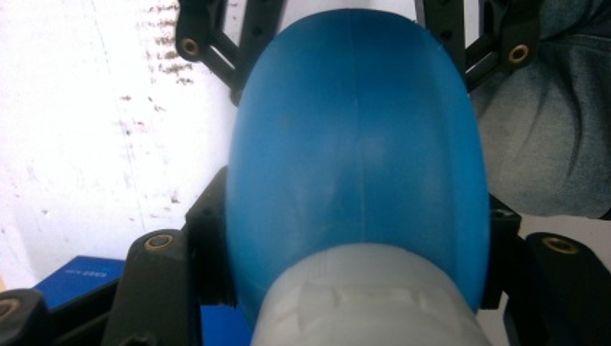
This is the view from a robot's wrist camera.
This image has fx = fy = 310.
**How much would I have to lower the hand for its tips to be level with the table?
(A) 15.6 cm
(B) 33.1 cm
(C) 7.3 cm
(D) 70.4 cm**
A

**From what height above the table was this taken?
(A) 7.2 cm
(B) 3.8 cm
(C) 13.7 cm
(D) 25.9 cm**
D

